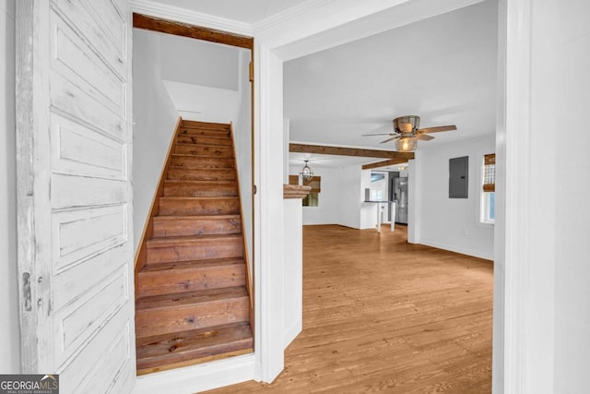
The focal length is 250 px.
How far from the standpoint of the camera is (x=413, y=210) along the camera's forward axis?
19.1ft

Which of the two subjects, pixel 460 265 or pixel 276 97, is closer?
pixel 276 97

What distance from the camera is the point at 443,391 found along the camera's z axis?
1420 millimetres

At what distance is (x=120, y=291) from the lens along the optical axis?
114cm

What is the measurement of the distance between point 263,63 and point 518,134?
1268mm

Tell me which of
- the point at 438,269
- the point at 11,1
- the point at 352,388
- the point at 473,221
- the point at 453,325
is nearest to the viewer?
the point at 11,1

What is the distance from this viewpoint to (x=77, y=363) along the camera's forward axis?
83 centimetres

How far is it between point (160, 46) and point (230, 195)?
2089 millimetres

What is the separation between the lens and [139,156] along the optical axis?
191 centimetres

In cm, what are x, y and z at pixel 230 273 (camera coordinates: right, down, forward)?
(-51, 61, 194)

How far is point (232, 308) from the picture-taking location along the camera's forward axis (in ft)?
5.76

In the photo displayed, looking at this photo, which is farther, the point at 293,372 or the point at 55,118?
the point at 293,372

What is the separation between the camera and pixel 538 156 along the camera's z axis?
2.81 ft

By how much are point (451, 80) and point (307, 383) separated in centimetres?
276

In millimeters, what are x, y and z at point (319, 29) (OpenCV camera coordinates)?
(128, -881, 1289)

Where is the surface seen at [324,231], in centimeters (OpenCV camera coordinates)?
(94, 107, 768)

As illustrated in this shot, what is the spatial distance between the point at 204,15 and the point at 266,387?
2183 mm

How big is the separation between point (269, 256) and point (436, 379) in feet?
4.19

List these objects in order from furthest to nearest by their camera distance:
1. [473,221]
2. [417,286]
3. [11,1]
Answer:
[473,221] → [417,286] → [11,1]

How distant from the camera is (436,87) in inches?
97.3

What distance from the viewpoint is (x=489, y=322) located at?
7.13ft

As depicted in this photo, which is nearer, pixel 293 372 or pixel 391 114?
pixel 293 372

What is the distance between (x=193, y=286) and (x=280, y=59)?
1706 mm
